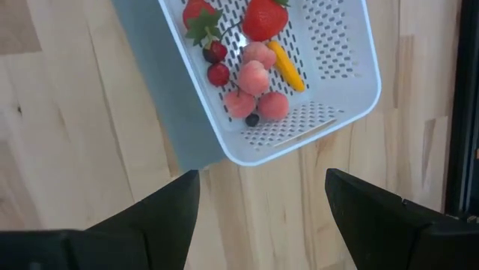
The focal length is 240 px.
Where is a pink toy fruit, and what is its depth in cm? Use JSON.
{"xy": [273, 104], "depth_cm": 25.0}
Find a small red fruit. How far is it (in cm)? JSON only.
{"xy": [218, 71], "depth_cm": 24.2}
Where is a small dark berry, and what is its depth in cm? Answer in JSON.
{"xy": [251, 120], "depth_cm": 26.5}
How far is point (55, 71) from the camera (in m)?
0.226
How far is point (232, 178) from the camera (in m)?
0.290
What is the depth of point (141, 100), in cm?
24.9
